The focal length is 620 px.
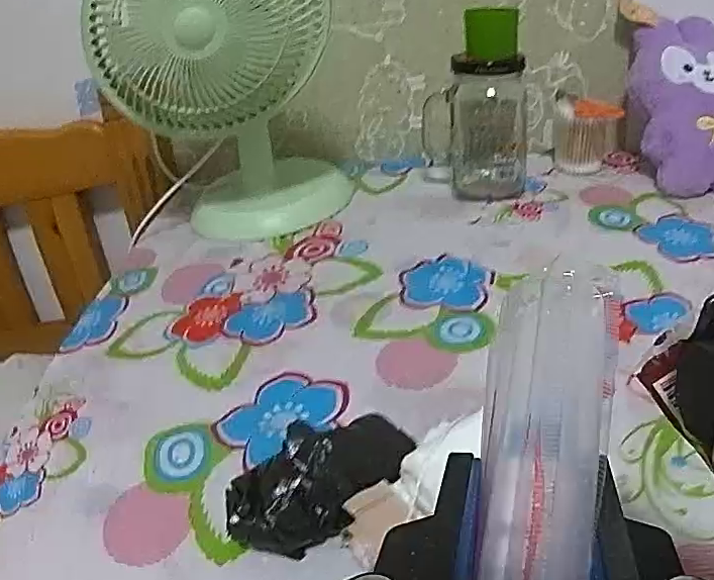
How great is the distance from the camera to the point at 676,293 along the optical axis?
425mm

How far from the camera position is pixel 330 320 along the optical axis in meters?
0.46

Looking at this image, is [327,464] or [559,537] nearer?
[559,537]

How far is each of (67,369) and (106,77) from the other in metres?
0.24

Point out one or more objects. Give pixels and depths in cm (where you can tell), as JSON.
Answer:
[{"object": "clear plastic packet", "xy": [545, 495]}, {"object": "crumpled black bag", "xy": [312, 485], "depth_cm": 28.4}]

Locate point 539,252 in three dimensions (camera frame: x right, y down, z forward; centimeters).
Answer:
(15.3, -3.2, 50.6)

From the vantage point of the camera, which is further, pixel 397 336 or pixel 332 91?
pixel 332 91

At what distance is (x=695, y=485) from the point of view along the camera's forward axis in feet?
0.91

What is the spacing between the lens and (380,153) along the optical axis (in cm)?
73.7

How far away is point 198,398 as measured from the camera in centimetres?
40.3

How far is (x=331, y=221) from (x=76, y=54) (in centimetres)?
41.9

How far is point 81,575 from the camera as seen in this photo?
0.29 metres

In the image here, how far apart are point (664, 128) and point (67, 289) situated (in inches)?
31.35

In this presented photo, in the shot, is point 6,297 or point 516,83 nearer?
point 516,83

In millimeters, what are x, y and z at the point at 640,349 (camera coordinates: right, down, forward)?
(186, 39, 378)

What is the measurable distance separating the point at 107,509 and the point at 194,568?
7.5 cm

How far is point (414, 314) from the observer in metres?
0.45

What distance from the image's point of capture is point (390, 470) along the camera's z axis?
1.000ft
